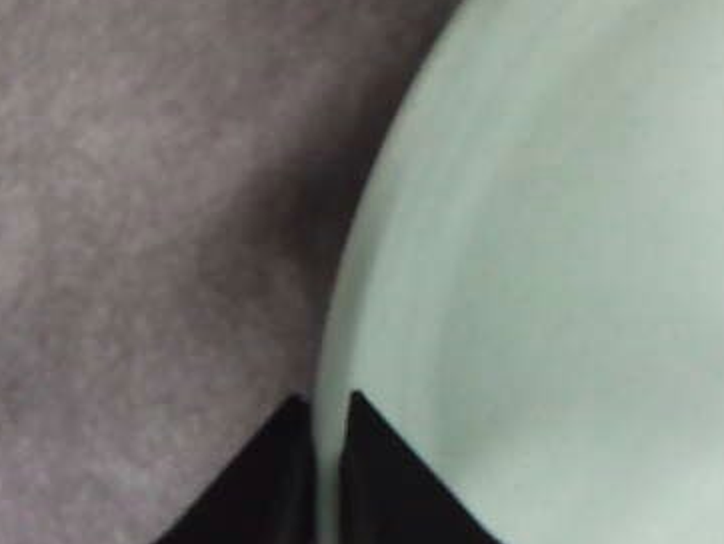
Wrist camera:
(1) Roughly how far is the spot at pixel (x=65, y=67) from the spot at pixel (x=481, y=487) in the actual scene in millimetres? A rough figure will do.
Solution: 95 millimeters
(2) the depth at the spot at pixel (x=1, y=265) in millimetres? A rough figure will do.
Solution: 143 millimeters
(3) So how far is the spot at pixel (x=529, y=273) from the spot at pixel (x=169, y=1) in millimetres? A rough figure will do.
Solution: 72 millimeters
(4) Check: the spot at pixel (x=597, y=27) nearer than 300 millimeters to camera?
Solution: Yes
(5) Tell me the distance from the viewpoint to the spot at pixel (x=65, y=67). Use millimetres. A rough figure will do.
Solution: 137 millimeters
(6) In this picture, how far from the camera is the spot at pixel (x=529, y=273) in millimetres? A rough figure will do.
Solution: 149 millimeters
